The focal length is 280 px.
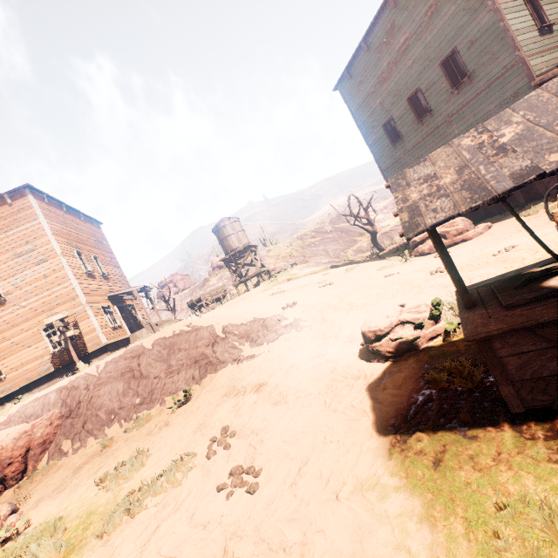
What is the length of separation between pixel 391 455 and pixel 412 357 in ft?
6.16

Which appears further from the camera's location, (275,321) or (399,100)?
(399,100)

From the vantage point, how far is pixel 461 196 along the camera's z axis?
2061mm

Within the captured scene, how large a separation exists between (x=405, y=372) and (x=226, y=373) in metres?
6.29

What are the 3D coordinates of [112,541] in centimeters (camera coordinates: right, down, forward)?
(-210, 331, 351)

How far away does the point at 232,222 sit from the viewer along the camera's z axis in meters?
23.6

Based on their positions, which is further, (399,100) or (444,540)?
(399,100)

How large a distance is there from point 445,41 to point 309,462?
16015 millimetres

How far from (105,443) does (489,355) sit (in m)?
9.45

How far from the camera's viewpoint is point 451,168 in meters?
2.40

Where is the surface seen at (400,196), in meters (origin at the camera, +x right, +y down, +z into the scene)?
(1.15, -0.78, 2.63)

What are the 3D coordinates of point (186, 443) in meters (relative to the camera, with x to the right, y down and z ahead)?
(-1.79, 3.17, 5.38)

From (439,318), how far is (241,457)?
12.2 ft

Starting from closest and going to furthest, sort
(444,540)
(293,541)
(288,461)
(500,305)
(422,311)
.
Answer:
1. (444,540)
2. (293,541)
3. (500,305)
4. (288,461)
5. (422,311)

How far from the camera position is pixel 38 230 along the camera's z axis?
52.7 feet

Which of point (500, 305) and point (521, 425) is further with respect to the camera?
point (500, 305)

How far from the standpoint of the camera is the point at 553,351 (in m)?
2.17

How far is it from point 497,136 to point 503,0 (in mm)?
13300

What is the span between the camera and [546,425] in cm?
218

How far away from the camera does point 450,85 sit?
12109 millimetres

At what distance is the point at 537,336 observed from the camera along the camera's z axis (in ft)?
7.19

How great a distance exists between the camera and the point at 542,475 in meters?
1.85

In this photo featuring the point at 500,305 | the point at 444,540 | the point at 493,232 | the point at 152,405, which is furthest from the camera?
the point at 493,232
